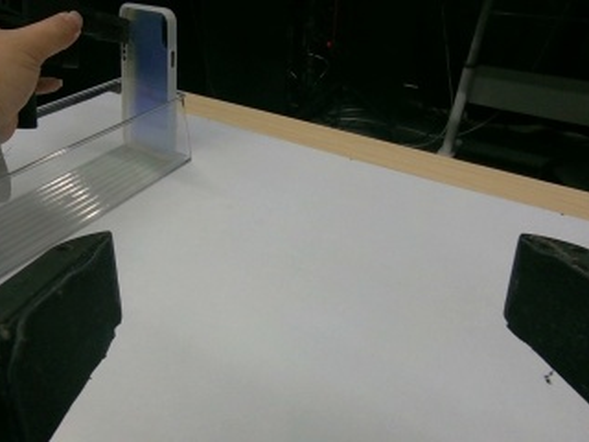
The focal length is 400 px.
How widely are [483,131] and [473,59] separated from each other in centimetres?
50.4

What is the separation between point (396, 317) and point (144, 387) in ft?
0.534

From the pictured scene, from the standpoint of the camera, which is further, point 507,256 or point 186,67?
point 186,67

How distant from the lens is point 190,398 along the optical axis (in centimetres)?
22.1

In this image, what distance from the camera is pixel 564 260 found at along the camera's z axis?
0.079 metres

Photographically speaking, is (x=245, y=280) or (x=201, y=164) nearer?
(x=245, y=280)

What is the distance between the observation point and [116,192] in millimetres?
367

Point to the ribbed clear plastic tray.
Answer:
[59,201]

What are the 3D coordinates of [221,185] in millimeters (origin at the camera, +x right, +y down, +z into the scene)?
(-72, -35, 391)

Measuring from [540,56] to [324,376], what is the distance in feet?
5.496

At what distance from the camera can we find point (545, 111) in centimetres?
143.6

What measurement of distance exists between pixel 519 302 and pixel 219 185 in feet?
1.080

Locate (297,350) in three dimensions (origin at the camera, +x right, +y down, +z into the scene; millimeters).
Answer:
(2, 80, 247)

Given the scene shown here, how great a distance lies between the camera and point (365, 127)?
1870 millimetres

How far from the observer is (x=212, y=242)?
1.067ft

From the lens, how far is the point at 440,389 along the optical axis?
230mm

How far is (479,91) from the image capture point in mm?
1499

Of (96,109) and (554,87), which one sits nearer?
(96,109)
